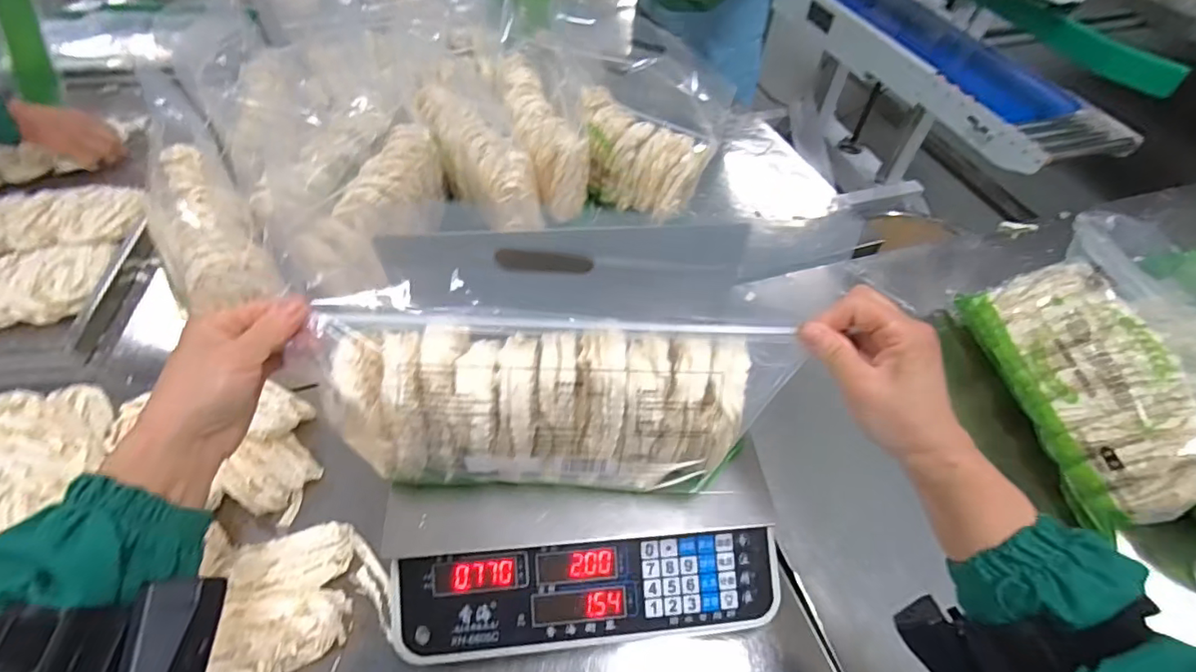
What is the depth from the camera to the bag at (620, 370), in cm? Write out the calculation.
Opposite edges: (315, 301), (841, 290)
True size across the view ≈ 40.1 cm
Size in the image = √((841 − 315)² + (301 − 290)²) = 526 px
Focal length ≈ 530 px
Distance from the camera = focal length × true size / size in the image = 530 × 40.1 / 526 = 40.4 cm
